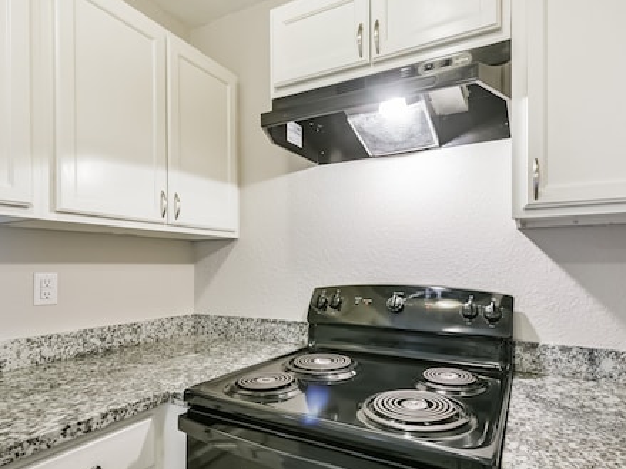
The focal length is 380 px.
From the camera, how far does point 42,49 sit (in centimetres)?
122

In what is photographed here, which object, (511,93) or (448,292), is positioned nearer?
(511,93)

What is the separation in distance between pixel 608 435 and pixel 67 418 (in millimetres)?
1212

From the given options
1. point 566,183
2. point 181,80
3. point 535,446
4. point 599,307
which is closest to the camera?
point 535,446

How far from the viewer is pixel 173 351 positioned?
1622mm

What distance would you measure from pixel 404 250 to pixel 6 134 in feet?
4.17

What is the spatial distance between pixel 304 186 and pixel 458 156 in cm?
69

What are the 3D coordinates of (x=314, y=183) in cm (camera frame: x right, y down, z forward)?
(2, -22, 172)

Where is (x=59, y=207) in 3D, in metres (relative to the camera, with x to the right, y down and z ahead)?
(-0.74, -0.07, 1.23)

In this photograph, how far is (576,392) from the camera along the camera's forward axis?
98 centimetres

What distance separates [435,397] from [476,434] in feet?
0.57

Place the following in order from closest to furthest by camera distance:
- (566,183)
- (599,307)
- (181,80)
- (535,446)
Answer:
1. (535,446)
2. (566,183)
3. (599,307)
4. (181,80)

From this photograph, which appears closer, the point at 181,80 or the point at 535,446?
the point at 535,446

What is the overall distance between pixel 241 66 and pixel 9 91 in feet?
3.44

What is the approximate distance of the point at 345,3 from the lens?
129cm

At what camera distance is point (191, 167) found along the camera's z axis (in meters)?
1.67

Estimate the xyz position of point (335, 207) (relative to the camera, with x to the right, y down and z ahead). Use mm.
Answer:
(110, -113, 1657)

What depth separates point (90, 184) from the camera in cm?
131

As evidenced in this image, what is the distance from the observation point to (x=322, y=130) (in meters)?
1.44

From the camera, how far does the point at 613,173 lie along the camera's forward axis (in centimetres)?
83

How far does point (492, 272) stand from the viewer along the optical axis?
1.29m

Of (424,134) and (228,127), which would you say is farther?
(228,127)

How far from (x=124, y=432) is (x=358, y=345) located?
0.79 meters
